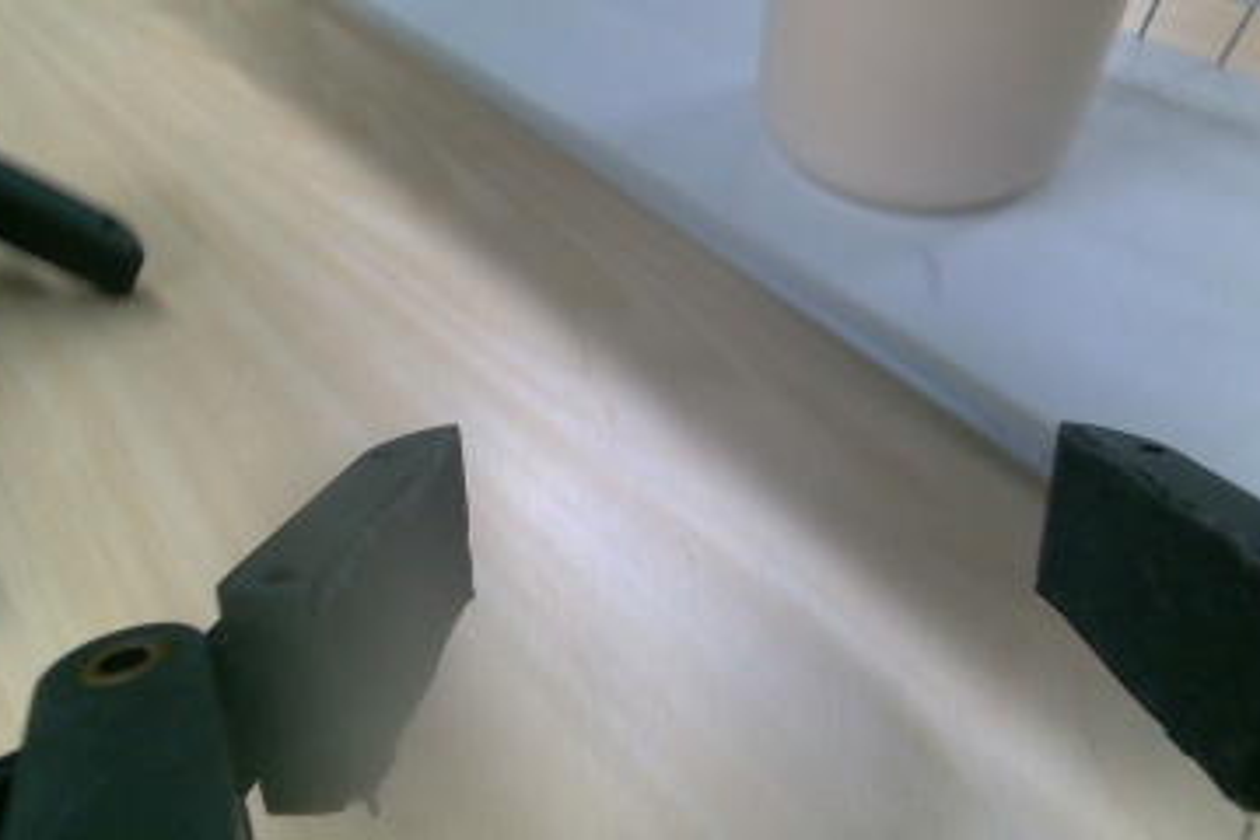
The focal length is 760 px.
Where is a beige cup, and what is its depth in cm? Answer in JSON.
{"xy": [936, 89], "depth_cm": 16.9}
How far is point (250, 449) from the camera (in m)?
0.18
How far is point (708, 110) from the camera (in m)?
0.22
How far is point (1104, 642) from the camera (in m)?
0.09
